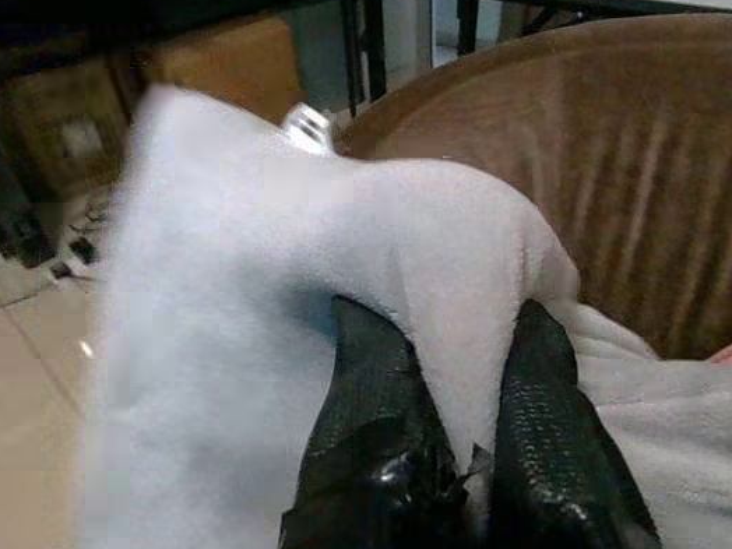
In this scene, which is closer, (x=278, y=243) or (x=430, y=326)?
(x=430, y=326)

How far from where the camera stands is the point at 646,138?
0.554 m

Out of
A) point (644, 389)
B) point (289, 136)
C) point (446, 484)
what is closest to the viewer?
point (446, 484)

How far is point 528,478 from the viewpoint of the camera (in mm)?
56

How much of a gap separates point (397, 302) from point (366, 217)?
1.6 cm

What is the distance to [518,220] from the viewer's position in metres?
0.079

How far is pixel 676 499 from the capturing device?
85mm

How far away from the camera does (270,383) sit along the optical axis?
0.106 metres

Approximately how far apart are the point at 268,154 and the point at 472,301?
0.206 ft

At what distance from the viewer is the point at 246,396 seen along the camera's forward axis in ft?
0.355

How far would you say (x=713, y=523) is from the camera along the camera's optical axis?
0.082 metres

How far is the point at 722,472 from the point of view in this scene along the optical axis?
0.269ft

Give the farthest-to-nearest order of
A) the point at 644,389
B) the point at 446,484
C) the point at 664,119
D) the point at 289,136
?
the point at 664,119
the point at 289,136
the point at 644,389
the point at 446,484

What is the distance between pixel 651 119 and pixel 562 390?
1.914ft

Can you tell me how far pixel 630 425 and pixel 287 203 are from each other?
6.9cm

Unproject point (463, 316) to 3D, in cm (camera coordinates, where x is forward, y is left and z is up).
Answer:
(7.0, -1.2, -0.5)

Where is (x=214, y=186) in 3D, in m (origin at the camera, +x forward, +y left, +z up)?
(0.120, 0.032, 0.019)

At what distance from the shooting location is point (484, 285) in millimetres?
71

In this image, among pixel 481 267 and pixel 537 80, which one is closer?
pixel 481 267

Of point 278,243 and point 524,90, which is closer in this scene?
point 278,243

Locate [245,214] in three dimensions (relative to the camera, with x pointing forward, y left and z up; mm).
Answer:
(108, 23, 11)

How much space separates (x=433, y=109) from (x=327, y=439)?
0.561 m

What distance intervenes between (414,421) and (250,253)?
55mm
